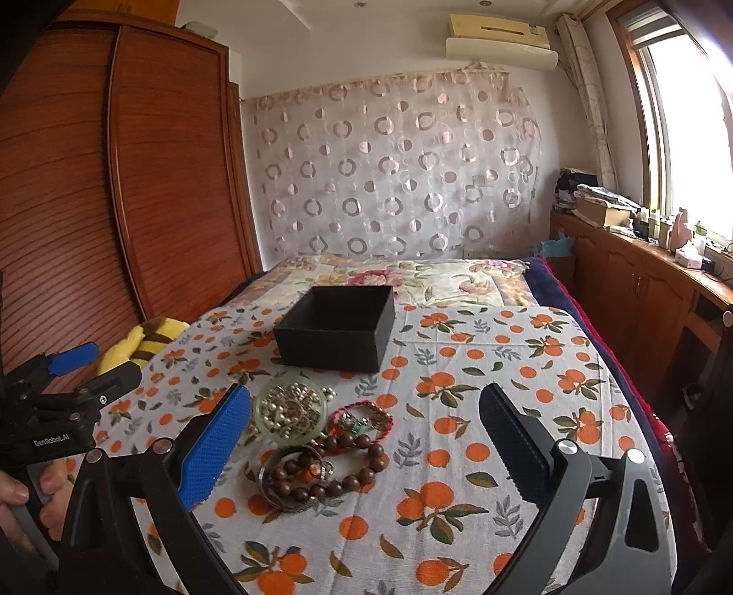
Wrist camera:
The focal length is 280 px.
camera to the spot at 348,135 distance pls
~1.87 m
ok so the spot at 354,224 and the spot at 585,194, which one is further away from the camera in this shot
the spot at 354,224
In this image, which is closer: the spot at 417,371 or the spot at 503,288?
the spot at 417,371
Need depth of the spot at 415,186 from the camera.
~1.97 m
From where this photo was taken, how far away is the spot at 537,244?
~1.92 m
